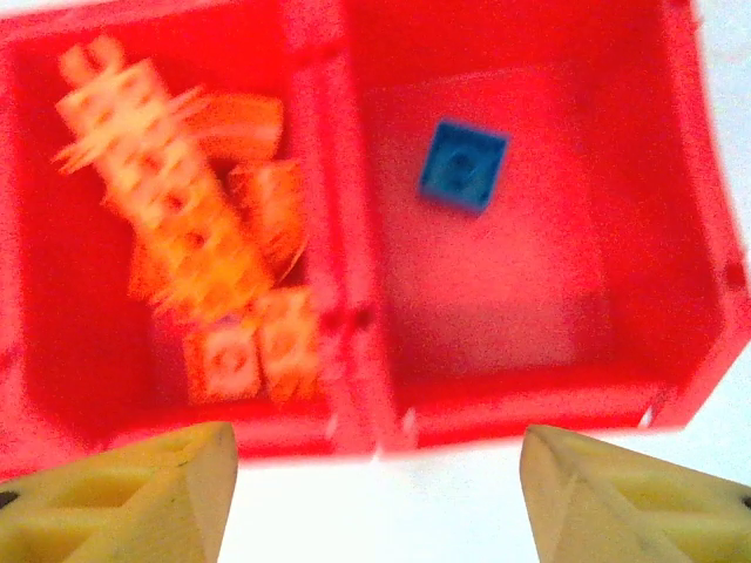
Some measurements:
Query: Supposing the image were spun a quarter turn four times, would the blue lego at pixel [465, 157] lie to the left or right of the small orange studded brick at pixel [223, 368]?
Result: right
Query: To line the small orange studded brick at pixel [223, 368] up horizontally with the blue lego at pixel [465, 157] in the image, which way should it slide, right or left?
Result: right
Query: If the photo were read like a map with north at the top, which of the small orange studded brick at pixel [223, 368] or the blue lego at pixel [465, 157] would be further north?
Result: the blue lego
